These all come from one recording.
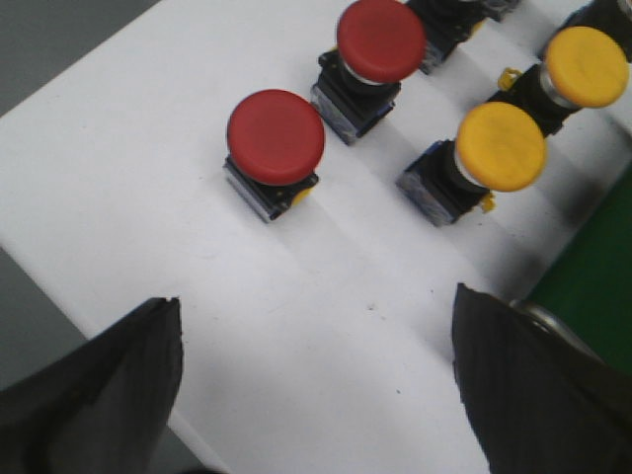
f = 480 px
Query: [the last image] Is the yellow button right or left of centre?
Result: right
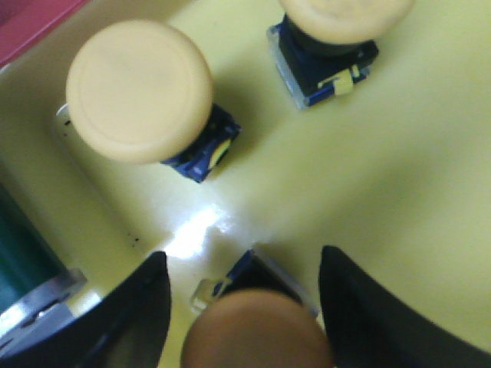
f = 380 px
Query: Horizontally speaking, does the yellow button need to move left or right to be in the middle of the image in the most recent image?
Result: right
